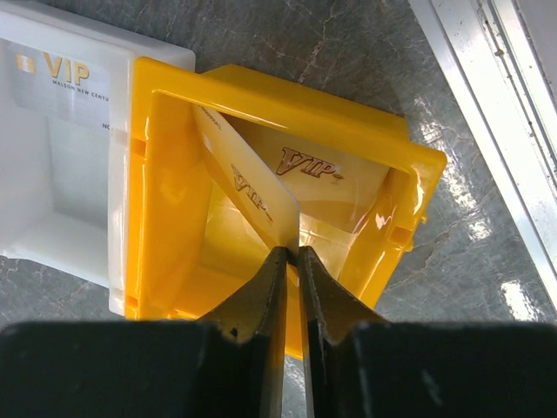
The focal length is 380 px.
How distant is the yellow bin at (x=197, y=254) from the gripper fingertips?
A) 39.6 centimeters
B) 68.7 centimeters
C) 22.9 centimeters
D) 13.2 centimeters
D) 13.2 centimeters
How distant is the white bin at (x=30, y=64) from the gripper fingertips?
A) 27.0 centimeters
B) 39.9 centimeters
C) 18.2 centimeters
C) 18.2 centimeters
